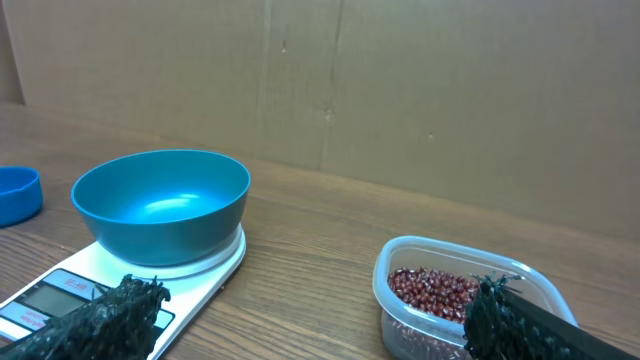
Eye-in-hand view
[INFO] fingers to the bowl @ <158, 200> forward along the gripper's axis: 273 mm.
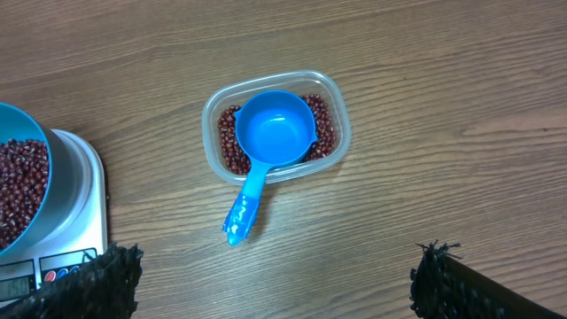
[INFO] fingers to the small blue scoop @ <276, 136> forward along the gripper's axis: 270 mm.
